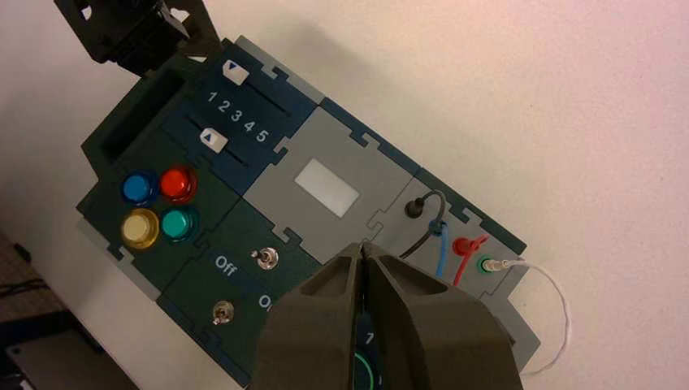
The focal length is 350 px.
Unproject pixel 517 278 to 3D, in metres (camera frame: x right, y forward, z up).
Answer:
(0.129, 0.255, -0.063)

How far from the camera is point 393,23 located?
0.39 metres

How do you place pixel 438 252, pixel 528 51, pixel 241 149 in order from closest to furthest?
pixel 438 252 → pixel 241 149 → pixel 528 51

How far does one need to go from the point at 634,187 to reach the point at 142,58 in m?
0.43

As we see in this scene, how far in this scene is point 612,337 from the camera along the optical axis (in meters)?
0.32

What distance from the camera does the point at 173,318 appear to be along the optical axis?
271 mm

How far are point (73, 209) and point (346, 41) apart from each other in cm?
36.2

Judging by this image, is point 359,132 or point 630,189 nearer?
point 359,132

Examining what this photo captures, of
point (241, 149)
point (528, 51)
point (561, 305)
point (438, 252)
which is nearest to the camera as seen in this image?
point (438, 252)

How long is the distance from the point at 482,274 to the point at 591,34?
1.009ft

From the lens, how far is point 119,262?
282 millimetres

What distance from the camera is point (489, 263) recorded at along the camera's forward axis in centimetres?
24.8

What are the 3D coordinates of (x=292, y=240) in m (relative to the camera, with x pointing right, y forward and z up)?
(-0.039, 0.273, -0.038)

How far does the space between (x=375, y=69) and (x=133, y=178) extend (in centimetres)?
26.4

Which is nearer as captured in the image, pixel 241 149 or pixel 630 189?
pixel 241 149

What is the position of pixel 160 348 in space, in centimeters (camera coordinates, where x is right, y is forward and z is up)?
(-18.7, 35.0, -15.9)

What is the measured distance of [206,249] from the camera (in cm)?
27.7

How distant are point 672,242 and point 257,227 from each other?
38.8 centimetres

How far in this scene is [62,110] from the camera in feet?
1.34

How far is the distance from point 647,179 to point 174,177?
444mm

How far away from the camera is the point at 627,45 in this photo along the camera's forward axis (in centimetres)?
36.5

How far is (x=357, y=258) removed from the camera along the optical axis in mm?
121

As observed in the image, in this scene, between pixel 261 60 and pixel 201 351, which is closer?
pixel 261 60
